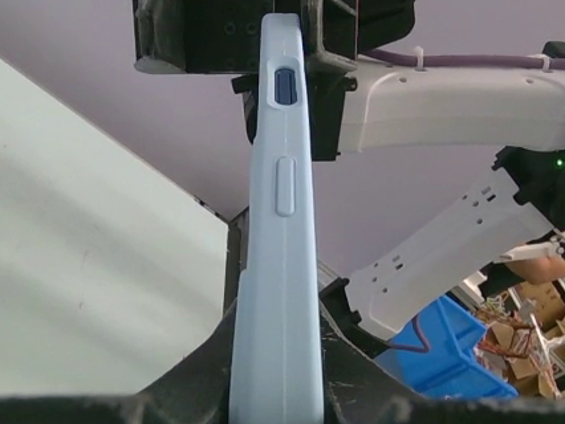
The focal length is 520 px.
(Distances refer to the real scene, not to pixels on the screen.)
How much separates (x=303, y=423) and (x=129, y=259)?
503 mm

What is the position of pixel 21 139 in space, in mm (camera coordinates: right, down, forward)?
(-269, -74, 538)

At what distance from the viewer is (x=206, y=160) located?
775 mm

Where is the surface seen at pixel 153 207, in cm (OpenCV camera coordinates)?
(-15.9, -0.5, 63.8)

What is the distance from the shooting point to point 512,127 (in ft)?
1.226

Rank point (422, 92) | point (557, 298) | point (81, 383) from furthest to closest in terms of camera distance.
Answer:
point (557, 298)
point (81, 383)
point (422, 92)

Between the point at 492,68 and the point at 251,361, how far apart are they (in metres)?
0.357

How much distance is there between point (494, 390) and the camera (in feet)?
2.861

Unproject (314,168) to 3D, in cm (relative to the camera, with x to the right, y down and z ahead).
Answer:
(4.9, -6.5, 79.3)

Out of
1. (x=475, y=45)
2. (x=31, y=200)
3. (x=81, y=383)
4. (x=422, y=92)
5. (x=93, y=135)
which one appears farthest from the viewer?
(x=475, y=45)

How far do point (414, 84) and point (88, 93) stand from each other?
0.498 m

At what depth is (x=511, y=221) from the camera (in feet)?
1.428

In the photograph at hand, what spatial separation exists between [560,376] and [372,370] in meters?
4.376

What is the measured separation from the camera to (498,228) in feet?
1.447

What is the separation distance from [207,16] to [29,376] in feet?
0.985

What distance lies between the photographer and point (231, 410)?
0.067 m

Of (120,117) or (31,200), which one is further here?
(120,117)

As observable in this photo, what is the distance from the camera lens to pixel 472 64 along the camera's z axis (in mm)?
371

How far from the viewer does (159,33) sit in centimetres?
16.3

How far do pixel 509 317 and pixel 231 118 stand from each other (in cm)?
352.0

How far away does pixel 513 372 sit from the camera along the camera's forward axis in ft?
11.398

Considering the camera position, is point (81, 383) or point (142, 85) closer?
point (81, 383)

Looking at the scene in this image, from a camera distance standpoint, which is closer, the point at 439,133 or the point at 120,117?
the point at 439,133
